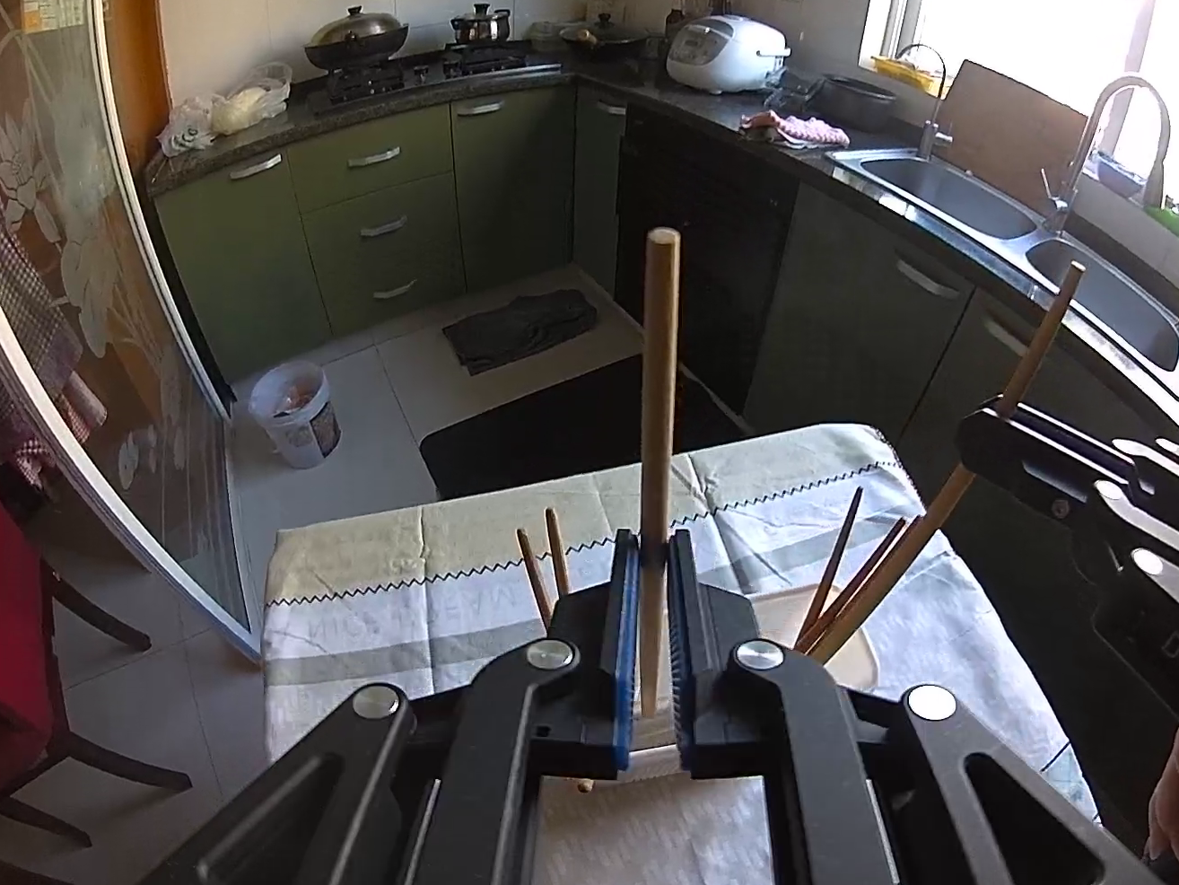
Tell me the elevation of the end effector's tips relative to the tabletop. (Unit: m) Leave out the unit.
0.276
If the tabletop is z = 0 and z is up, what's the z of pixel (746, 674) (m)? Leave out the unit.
0.313
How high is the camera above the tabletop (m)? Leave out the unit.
0.393
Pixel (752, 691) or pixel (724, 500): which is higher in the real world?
pixel (752, 691)
